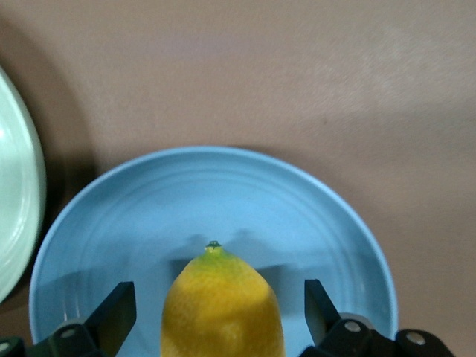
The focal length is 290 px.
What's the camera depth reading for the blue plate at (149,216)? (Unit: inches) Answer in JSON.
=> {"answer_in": 6.4}
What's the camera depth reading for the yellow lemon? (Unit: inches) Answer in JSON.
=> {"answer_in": 4.7}
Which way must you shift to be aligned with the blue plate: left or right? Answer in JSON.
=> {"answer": "left"}
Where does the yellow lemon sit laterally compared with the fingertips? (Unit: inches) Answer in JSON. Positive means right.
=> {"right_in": 0.1}
